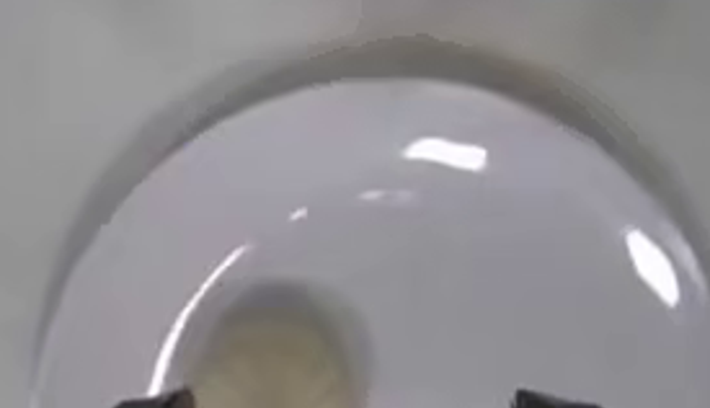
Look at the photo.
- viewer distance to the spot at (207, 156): 34.9 cm
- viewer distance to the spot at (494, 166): 37.1 cm
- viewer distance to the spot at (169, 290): 35.9 cm
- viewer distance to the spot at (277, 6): 37.6 cm
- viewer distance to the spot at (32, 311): 36.4 cm
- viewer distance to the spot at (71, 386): 35.3 cm
